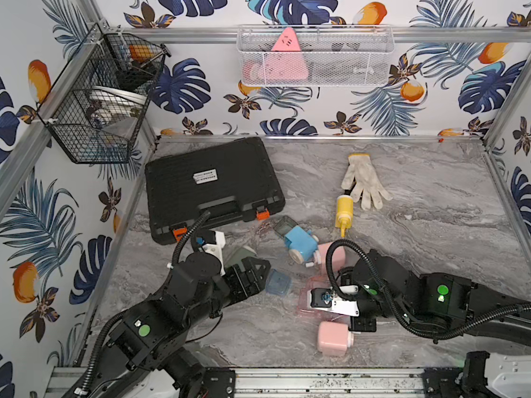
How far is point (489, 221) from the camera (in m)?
1.041
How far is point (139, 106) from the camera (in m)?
0.825
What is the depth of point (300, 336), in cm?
83.4
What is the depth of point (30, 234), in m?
0.722
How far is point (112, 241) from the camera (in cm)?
103.7
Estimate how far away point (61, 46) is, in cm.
82.0
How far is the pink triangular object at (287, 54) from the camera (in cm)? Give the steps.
Actual size ≈ 12.8 cm
Edges: (287, 29), (287, 79)
Apparent size = 79 − 29 = 50 px
Focal length ≈ 350 px
Depth = focal length × actual size / apparent size = 350 × 12.8 / 50 = 89.6 cm
